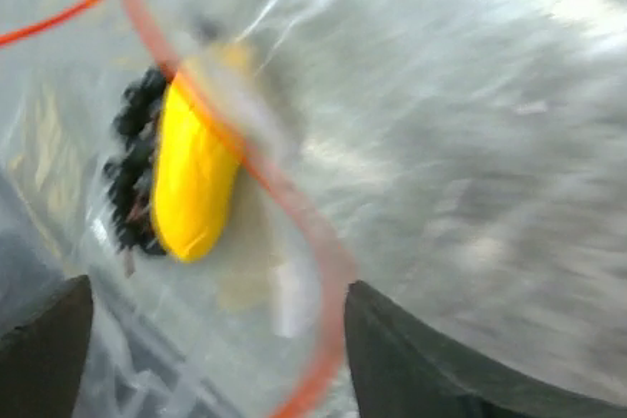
Q: Should the TCP slide left or right to align with the grapes at <135, 169>?
A: left
Q: In the direction the fingers point, how far is the grapes at <135, 169> ahead of the jaws in inches? Round it. Number only.
A: 7
